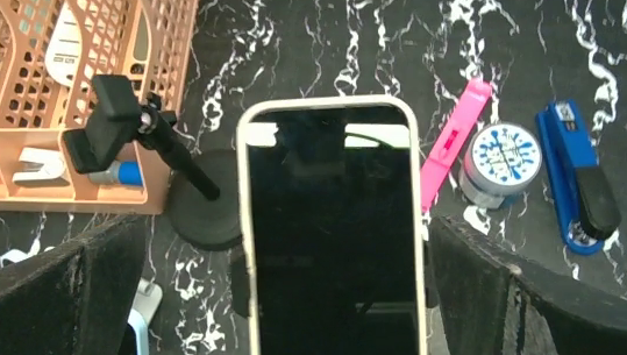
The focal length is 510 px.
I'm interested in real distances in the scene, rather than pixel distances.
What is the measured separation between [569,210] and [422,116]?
0.573 feet

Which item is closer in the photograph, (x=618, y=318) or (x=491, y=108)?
(x=618, y=318)

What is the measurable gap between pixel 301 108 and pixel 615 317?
0.153 metres

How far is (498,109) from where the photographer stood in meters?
0.547

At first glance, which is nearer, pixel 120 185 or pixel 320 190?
pixel 320 190

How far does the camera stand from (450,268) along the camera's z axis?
128mm

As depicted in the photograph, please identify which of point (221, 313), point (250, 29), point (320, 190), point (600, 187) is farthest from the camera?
point (250, 29)

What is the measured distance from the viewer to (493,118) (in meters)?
0.544

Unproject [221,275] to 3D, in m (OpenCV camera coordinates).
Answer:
(-0.095, 0.101, 0.525)

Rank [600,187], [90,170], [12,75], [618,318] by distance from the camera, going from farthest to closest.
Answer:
[12,75], [600,187], [90,170], [618,318]

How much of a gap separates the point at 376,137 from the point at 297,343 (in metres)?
0.094

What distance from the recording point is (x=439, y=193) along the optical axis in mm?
524

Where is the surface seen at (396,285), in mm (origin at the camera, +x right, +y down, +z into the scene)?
(35, 46, 215)

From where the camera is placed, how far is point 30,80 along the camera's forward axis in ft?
1.885

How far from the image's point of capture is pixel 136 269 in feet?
0.472

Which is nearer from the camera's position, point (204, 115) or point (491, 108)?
point (491, 108)

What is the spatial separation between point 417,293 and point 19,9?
553 millimetres

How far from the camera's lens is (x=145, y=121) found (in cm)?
36.5

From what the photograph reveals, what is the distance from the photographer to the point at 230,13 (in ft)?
2.094

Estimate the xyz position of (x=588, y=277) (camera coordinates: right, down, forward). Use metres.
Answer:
(0.260, 0.095, 0.478)

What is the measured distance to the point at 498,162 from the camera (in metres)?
0.455

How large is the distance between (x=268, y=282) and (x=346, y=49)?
1.428ft

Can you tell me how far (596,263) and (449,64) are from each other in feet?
0.844
